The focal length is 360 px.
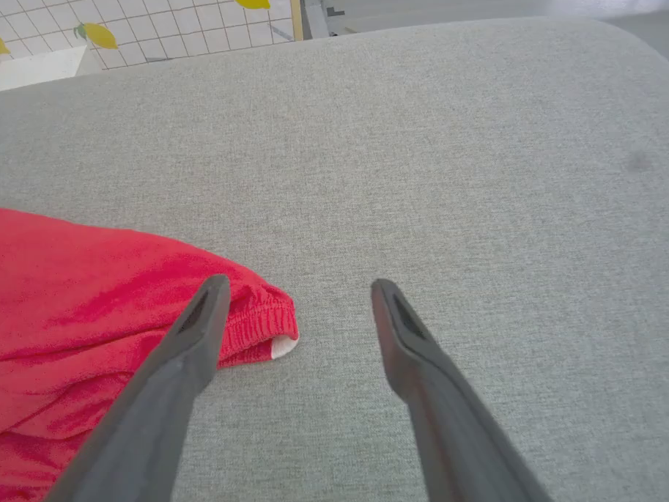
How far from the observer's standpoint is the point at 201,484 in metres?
0.160

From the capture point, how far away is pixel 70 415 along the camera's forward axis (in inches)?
5.88

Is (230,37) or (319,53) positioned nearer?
(319,53)

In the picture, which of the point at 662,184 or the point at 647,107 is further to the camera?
the point at 647,107

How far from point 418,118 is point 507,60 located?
0.109 metres

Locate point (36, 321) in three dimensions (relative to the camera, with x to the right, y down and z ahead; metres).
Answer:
(-0.158, 0.038, 0.172)

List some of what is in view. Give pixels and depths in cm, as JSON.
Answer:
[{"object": "garment", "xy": [1, 306], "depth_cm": 17.7}]

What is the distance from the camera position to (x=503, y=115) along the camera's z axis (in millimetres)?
280

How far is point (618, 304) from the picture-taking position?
21.2cm

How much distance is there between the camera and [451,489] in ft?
0.209

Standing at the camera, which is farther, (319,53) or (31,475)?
(319,53)

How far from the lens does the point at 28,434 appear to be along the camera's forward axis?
14.4 centimetres

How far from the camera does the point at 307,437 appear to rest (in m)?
0.172

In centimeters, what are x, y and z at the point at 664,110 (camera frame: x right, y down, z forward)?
(24.7, -10.6, 29.4)

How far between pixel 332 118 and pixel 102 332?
0.209 m

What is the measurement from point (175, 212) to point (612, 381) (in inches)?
10.19

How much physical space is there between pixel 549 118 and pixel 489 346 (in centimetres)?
18.3

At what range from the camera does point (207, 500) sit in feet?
0.517
